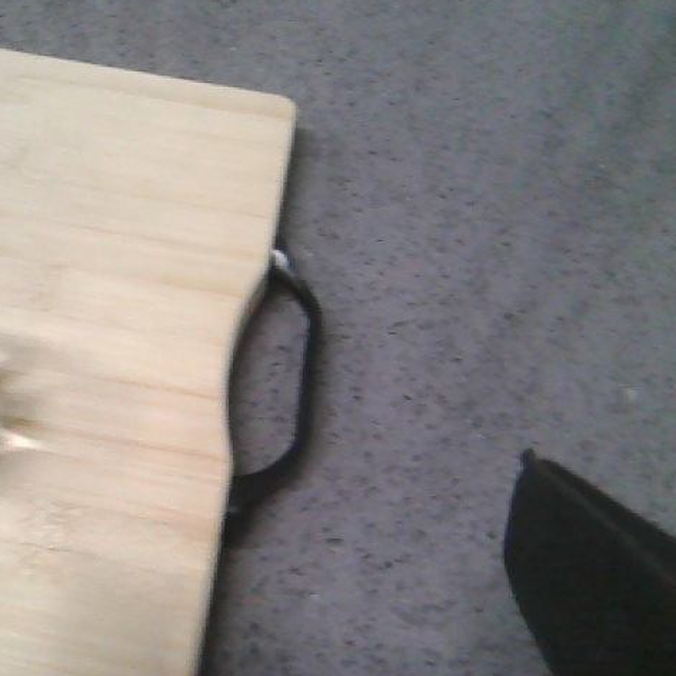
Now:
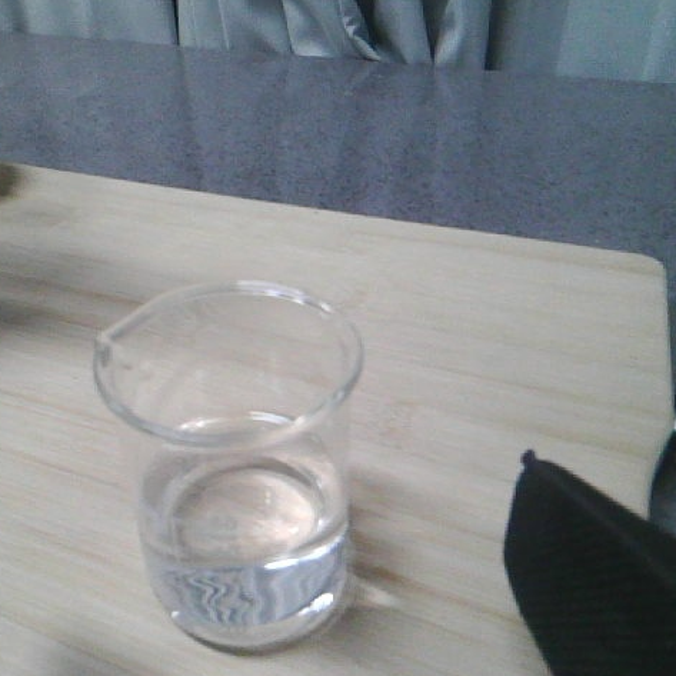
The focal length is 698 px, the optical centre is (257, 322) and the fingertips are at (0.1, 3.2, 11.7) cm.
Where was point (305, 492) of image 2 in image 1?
out of view
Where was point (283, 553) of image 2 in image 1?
out of view
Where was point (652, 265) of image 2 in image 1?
[285, 106]
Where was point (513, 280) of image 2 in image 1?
[165, 129]
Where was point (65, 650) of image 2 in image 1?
out of view
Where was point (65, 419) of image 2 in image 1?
out of view
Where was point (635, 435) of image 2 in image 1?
[236, 277]
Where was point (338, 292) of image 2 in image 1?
[0, 150]
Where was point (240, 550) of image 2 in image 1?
out of view
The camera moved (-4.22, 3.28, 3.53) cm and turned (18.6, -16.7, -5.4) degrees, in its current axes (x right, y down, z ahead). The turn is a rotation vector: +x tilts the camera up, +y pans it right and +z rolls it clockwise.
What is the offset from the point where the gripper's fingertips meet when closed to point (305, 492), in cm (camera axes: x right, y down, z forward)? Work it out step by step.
Same point in image 1: out of view, so can't triangulate
Depth by eye ≈ 16.5 cm
Right of the camera = (x − centre x) × depth ÷ focal length = (305 − 257) × 16.5 ÷ 698 = 1.1 cm
Down from the camera = (y − centre y) × depth ÷ focal length = (492 − 322) × 16.5 ÷ 698 = 4.0 cm
From the fingertips = (right, down, depth) − fingertips = (1.1, 4.0, 16.5) − (0.1, 3.2, 11.7) = (1.0, 0.8, 4.8) cm
Between the fingers? no
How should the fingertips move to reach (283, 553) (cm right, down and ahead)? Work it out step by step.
Same point in image 1: out of view, so can't triangulate
Depth by eye ≈ 15.2 cm
Right of the camera = (x − centre x) × depth ÷ focal length = (283 − 257) × 15.2 ÷ 698 = 0.6 cm
Down from the camera = (y − centre y) × depth ÷ focal length = (553 − 322) × 15.2 ÷ 698 = 5.0 cm
From the fingertips = (right, down, depth) − fingertips = (0.6, 5.0, 15.2) − (0.1, 3.2, 11.7) = (0.5, 1.8, 3.5) cm
Between the fingers? no
